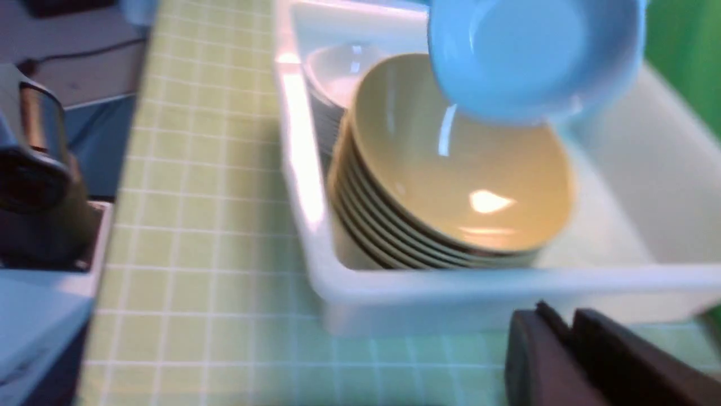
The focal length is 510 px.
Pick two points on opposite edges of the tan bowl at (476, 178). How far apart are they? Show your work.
Physical size ≈ 21.9 cm
Edges: (353, 101), (565, 224)
Size in pixels = √((565 − 353)² + (224 − 101)²) = 245 px
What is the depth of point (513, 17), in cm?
37.4
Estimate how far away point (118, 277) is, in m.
0.494
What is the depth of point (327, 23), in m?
0.621
